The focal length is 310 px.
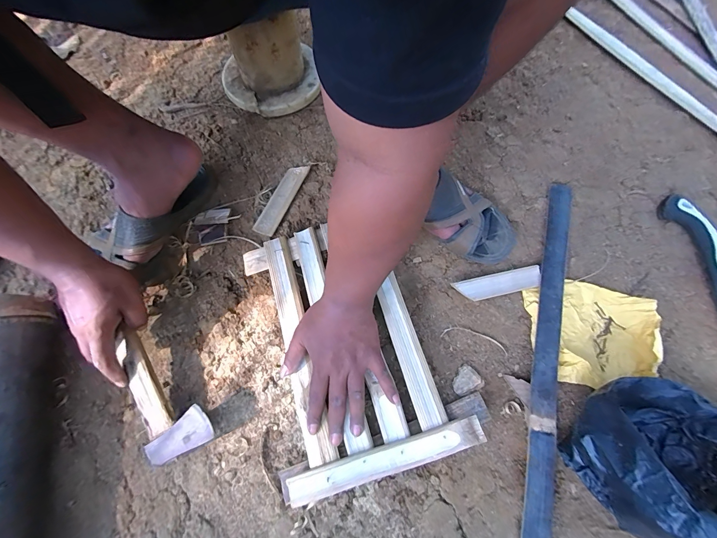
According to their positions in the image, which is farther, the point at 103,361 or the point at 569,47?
the point at 569,47

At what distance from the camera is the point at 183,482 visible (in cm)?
39.7

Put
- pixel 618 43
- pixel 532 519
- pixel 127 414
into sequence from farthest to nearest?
pixel 618 43, pixel 127 414, pixel 532 519

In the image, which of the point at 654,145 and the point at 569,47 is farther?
the point at 569,47

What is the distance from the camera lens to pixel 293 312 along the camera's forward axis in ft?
1.488

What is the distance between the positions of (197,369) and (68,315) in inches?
6.42

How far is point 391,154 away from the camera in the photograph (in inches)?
8.00

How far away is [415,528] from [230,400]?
0.281m

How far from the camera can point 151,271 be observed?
499mm

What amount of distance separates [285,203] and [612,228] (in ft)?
1.764

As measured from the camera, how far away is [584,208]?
0.517m

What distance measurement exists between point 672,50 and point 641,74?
0.320 ft

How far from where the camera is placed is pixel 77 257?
14.06 inches

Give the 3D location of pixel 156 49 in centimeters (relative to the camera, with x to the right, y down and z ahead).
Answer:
(-44.0, -47.7, 68.2)

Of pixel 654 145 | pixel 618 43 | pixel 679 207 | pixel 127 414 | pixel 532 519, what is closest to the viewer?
pixel 532 519

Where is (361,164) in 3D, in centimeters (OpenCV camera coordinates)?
(0.2, -7.5, 22.5)

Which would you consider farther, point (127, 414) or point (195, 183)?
point (195, 183)

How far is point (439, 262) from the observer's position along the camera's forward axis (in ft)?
1.630

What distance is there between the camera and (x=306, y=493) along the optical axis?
14.38 inches

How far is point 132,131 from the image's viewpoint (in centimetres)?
41.7

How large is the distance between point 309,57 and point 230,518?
763mm

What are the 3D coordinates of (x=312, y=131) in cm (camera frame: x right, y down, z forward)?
(-8.9, -26.3, 60.0)

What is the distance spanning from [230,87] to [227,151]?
12.7 centimetres
